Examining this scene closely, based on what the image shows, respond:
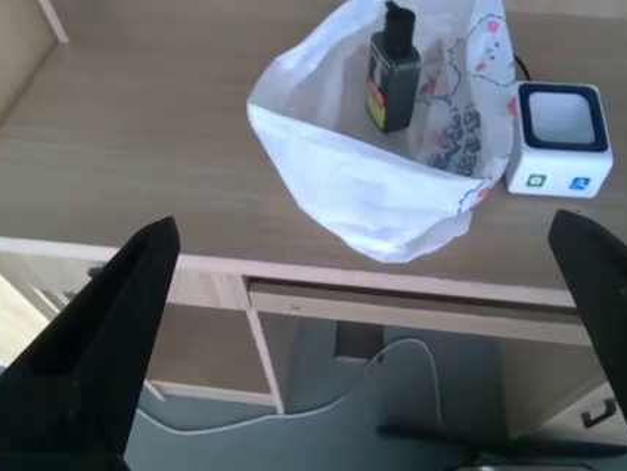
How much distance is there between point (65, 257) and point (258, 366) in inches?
22.87

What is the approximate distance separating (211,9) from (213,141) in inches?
11.10

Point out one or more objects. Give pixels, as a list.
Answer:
- shopping bag (376, 139)

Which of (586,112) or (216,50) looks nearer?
(586,112)

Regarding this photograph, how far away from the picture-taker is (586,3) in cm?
71.5

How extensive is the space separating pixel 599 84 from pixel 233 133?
477mm

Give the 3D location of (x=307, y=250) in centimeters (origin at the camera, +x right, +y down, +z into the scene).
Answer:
(-0.7, 1.5, 48.9)

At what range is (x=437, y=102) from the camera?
596 mm

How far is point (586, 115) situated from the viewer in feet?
1.69

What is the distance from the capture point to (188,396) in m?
1.11

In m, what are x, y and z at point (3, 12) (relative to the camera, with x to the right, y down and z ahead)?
(-0.381, -0.273, 0.606)

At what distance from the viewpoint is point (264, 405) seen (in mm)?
1094

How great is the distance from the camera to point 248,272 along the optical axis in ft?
1.62

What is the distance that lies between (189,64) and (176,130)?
13.0 cm

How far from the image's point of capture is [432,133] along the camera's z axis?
0.58 metres

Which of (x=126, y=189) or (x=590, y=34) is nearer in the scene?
(x=126, y=189)

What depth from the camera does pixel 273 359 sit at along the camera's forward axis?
2.797ft

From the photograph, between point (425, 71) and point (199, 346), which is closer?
point (425, 71)
